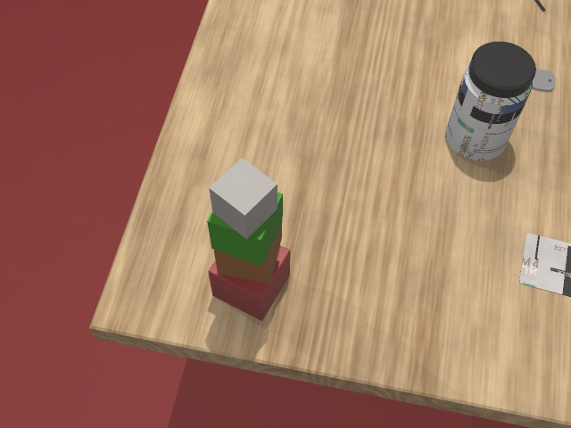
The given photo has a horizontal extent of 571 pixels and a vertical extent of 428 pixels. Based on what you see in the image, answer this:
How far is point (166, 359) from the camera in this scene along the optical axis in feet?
4.479

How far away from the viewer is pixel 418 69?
781mm

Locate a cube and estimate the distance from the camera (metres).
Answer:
(244,198), 0.499 metres

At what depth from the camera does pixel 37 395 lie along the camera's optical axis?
133.0cm

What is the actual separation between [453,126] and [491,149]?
42 mm

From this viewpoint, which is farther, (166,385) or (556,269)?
(166,385)

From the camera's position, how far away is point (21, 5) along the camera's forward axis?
71.87 inches

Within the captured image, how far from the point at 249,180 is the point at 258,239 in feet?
0.145

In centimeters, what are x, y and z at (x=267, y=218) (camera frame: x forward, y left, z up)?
(52.8, 1.3, -0.3)

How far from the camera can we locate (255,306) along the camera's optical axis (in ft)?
2.010

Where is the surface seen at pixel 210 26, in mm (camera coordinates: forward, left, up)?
(811, 83, 207)

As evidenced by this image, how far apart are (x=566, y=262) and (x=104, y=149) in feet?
3.802

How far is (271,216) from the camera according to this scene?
531mm

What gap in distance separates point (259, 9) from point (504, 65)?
30.5cm

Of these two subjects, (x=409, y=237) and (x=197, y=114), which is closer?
(x=409, y=237)

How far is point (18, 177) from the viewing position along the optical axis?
1567 mm

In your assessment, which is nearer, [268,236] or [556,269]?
[268,236]

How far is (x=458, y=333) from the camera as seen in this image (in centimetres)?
63.1
